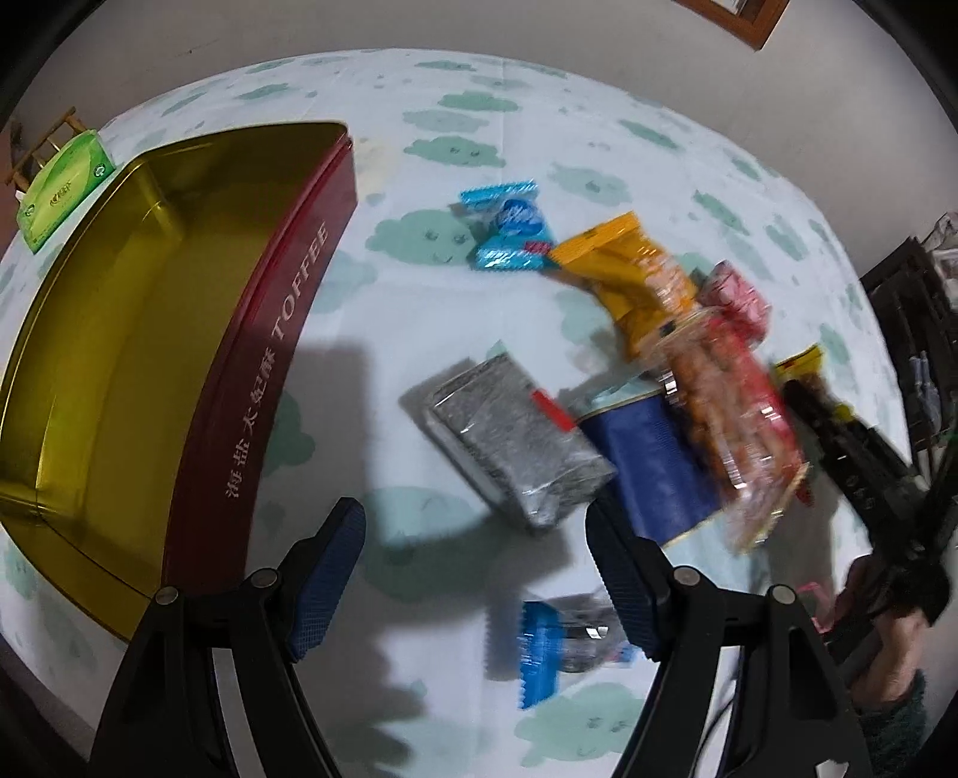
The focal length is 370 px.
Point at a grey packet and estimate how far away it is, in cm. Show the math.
Location: (515, 443)
Edges: (455, 376), (572, 511)
Apparent span = sqrt((572 - 455)^2 + (511 - 376)^2) = 179 px
Physical span: about 6.2 cm
Distance = focal length * physical span / apparent span = 370 * 6.2 / 179 = 12.8 cm
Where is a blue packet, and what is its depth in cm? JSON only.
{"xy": [652, 467], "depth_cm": 13.1}
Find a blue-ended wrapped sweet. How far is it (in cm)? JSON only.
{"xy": [563, 646], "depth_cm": 10.4}
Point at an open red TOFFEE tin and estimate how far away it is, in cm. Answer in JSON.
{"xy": [263, 383], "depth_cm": 12.1}
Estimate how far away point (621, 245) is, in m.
0.16
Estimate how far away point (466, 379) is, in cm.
13.0
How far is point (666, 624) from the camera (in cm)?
6.1
